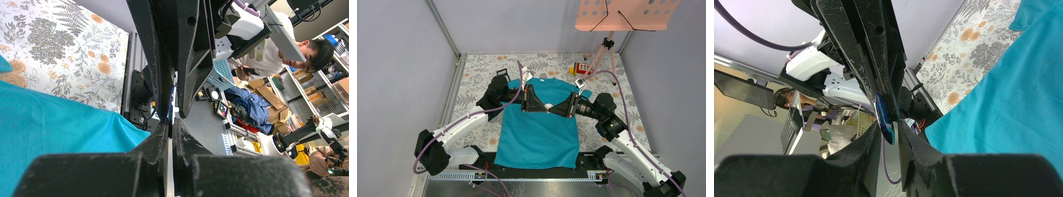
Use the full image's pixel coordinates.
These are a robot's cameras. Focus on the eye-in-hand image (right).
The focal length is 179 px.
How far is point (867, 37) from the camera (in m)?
0.154
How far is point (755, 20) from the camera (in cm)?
63.4
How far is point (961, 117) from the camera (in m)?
0.469
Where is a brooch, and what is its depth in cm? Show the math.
Location: (883, 120)
Endpoints: (875, 95), (893, 144)
Span in pixels = sqrt((893 - 875)^2 + (144 - 95)^2) = 52 px
Actual span ≈ 3.9 cm
Distance = focal length * actual span / span in pixels = 179 * 3.9 / 52 = 13.4 cm
